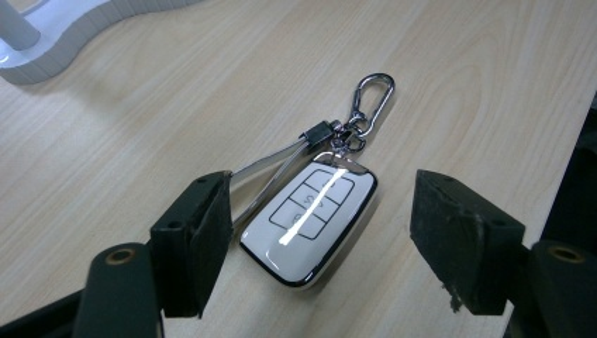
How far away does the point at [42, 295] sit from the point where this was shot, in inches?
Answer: 5.9
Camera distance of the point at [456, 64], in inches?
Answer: 7.4
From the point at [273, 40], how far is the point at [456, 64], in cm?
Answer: 11.9
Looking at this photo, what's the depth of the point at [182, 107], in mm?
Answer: 191
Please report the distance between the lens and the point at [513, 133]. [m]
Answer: 0.164
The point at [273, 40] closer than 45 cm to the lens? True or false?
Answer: true
